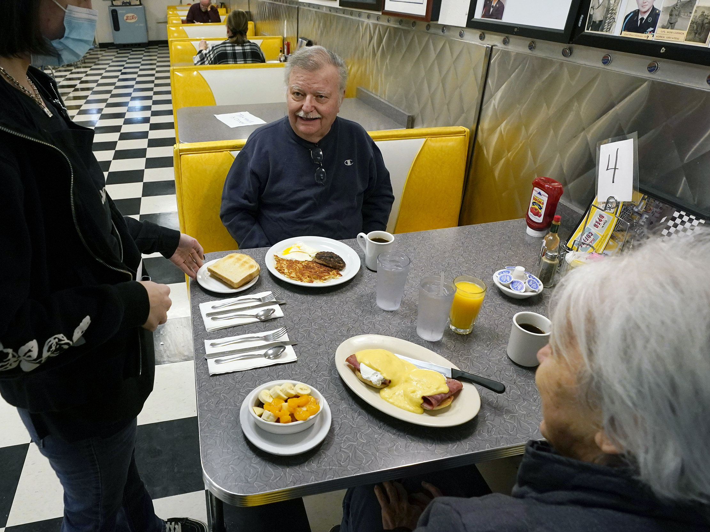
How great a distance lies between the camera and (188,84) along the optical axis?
10.5ft

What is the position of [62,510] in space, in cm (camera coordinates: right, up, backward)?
(-99, -83, -154)

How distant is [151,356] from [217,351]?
0.19 m

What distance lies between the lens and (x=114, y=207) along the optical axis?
1.06 metres

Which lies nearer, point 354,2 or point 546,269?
point 546,269

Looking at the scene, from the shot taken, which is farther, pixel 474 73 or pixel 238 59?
pixel 238 59

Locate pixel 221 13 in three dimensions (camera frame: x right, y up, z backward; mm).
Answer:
(-2600, 4917, -8920)

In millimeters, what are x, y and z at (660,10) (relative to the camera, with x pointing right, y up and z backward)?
(905, 759, -1391)

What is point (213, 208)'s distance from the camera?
2039 mm

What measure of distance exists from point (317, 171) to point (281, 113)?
1230mm

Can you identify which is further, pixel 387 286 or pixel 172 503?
pixel 172 503

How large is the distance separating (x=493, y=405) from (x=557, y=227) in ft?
2.24

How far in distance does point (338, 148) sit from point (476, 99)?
31.0 inches

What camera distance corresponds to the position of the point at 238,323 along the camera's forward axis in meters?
1.16

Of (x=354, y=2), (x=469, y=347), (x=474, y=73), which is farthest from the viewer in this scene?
(x=354, y=2)

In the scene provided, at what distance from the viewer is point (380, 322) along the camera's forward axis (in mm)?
1211

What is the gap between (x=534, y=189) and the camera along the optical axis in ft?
5.63

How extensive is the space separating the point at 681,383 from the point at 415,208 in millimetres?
1980

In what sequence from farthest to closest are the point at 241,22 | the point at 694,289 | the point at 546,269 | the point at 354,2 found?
the point at 241,22, the point at 354,2, the point at 546,269, the point at 694,289

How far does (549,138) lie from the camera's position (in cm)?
190

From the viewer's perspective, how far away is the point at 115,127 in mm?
5466

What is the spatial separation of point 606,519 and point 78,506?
112cm

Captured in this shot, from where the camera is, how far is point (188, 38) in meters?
5.59
